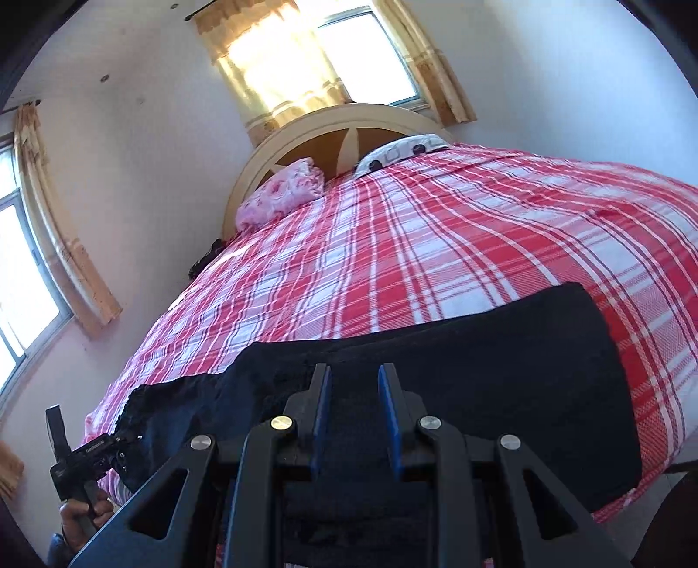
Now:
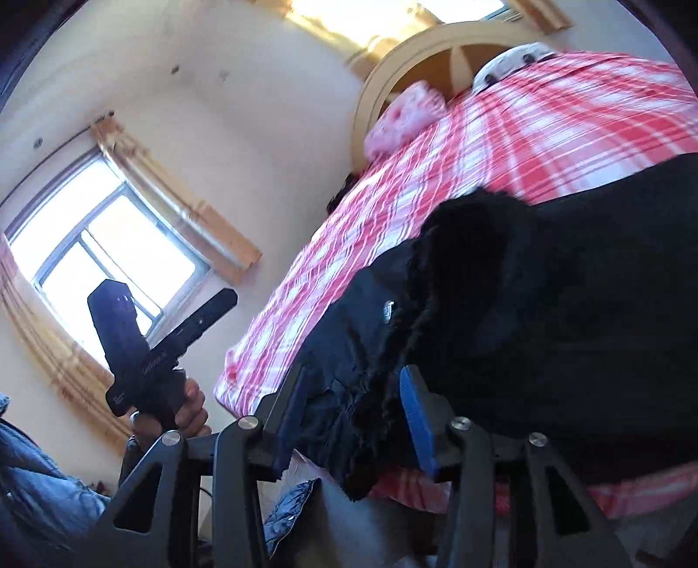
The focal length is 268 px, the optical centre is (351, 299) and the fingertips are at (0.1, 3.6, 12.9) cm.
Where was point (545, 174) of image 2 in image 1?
[404, 292]
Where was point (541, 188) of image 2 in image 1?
[397, 309]
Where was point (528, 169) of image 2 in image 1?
[389, 283]
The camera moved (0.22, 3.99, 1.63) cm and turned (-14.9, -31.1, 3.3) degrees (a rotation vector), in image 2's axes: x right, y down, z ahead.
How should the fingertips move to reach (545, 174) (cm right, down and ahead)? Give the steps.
Same point in image 1: (404, 292)
Lens distortion: too large to triangulate
Depth ≈ 18.1 cm
Right of the camera ≈ 18.2 cm
Down from the camera ≈ -11.8 cm
Offset = (right, down, depth) − fingertips = (18.2, -11.8, 18.1) − (0.1, 3.6, 12.9) = (18.1, -15.4, 5.2) cm
Would closing now pinch that exact spot? no
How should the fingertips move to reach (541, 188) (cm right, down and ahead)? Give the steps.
Same point in image 1: (397, 309)
Lens distortion: too large to triangulate
Depth ≈ 17.4 cm
Right of the camera ≈ 16.6 cm
Down from the camera ≈ -9.7 cm
Offset = (right, down, depth) − fingertips = (16.6, -9.7, 17.4) − (0.1, 3.6, 12.9) = (16.5, -13.3, 4.5) cm
Would closing now pinch that exact spot? no
